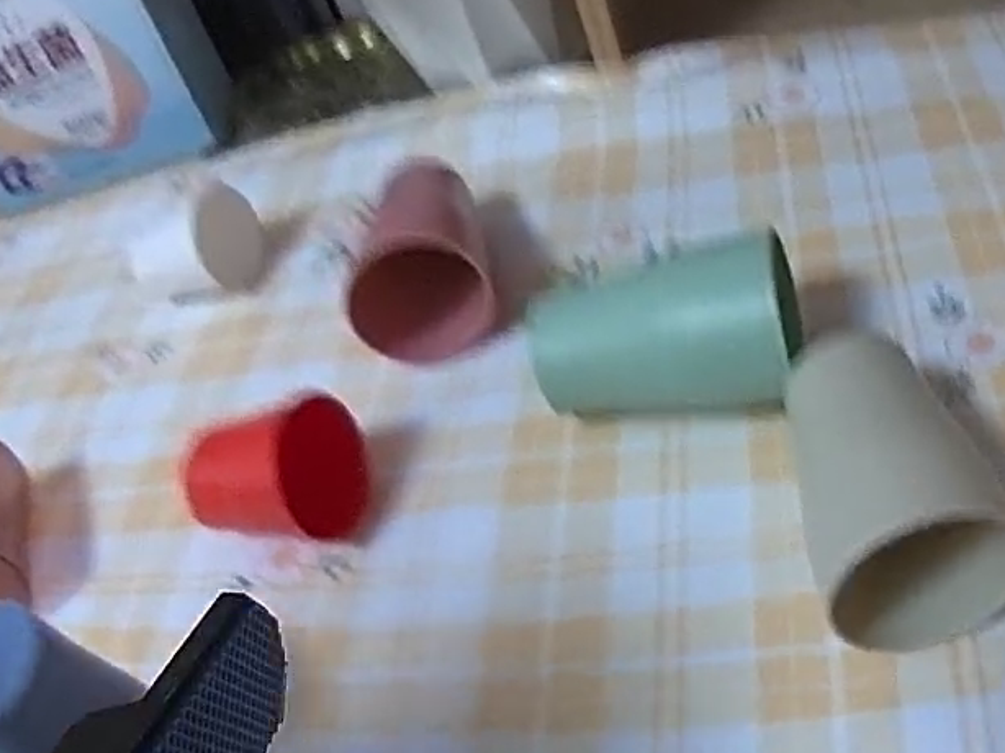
Say which is more distant from the camera: the white cup at 211,246 or the green cup at 703,326. That's the white cup.
Say which is more distant from the camera: the beige cup at 866,505 or the red cup at 293,467. That's the red cup.
How much length does the beige cup at 866,505 have? close to 12.1 cm
What's the beige cup at 866,505's width? I'd put it at 6.3 cm.
